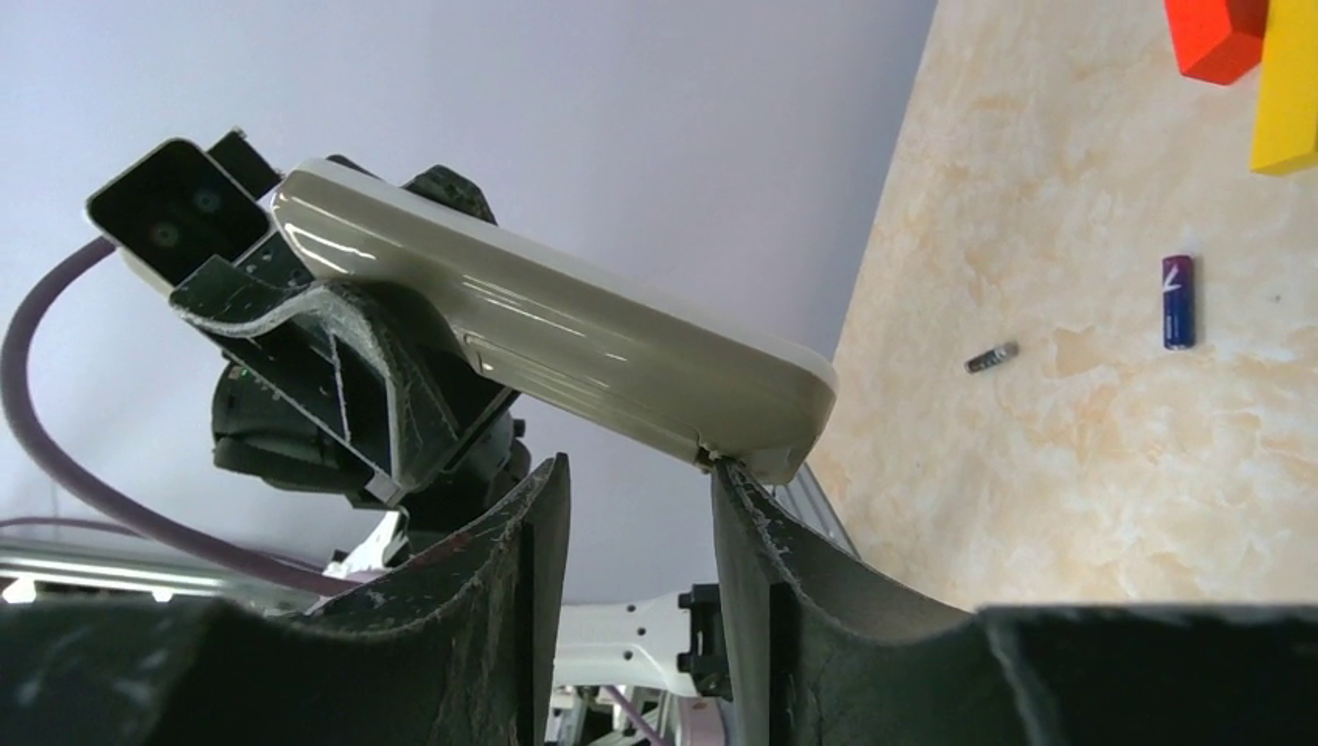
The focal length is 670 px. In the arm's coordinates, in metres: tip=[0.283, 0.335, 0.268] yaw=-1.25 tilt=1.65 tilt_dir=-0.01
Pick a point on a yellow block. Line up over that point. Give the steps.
Yellow block: pixel (1283, 154)
Going straight down, the gripper lands: right of the image
Gap right in the image ~ 0.094 m, ignoring height (the point only appears left of the landing spot because of the viewpoint)
Gap up in the image ~ 0.149 m
Image right, in the arm's axes = (cos(yaw), sin(yaw)) = (cos(-1.25), sin(-1.25)) = (0.315, -0.949)
Image up, in the arm's axes = (-sin(yaw), cos(yaw)) = (0.949, 0.315)
Move = gap right * image right + gap up * image up = 0.094 * (0.315, -0.949) + 0.149 * (0.949, 0.315) = (0.171, -0.042) m
Goal = tip + move = (0.283, 0.335) + (0.171, -0.042) = (0.454, 0.293) m
Length of the move = sqrt(0.171**2 + (-0.042)**2) = 0.176 m
Already lined up (within 0.02 m)? 0.176 >= 0.02, so no
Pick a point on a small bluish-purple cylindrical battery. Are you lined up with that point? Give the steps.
Small bluish-purple cylindrical battery: pixel (1178, 264)
Going straight down, the gripper lands: right of the image
Gap right in the image ~ 0.040 m, ignoring height (the point only appears left of the landing spot because of the viewpoint)
Gap up in the image ~ 0.169 m
Image right, in the arm's axes = (cos(yaw), sin(yaw)) = (cos(-1.25), sin(-1.25)) = (0.315, -0.949)
Image up, in the arm's axes = (-sin(yaw), cos(yaw)) = (0.949, 0.315)
Move = gap right * image right + gap up * image up = 0.040 * (0.315, -0.949) + 0.169 * (0.949, 0.315) = (0.173, 0.015) m
Goal = tip + move = (0.283, 0.335) + (0.173, 0.015) = (0.456, 0.350) m
Length of the move = sqrt(0.173**2 + 0.015**2) = 0.174 m
Lined up (within 0.02 m)? 0.174 >= 0.02, so no
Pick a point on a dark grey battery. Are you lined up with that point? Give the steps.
Dark grey battery: pixel (1004, 350)
Going straight down, the gripper lands: right of the image
Gap right in the image ~ -0.052 m
Gap up in the image ~ 0.256 m
Image right, in the arm's axes = (cos(yaw), sin(yaw)) = (cos(-1.25), sin(-1.25)) = (0.315, -0.949)
Image up, in the arm's axes = (-sin(yaw), cos(yaw)) = (0.949, 0.315)
Move = gap right * image right + gap up * image up = -0.052 * (0.315, -0.949) + 0.256 * (0.949, 0.315) = (0.227, 0.130) m
Goal = tip + move = (0.283, 0.335) + (0.227, 0.130) = (0.510, 0.465) m
Length of the move = sqrt(0.227**2 + 0.130**2) = 0.262 m
Lined up (within 0.02 m)? 0.262 >= 0.02, so no
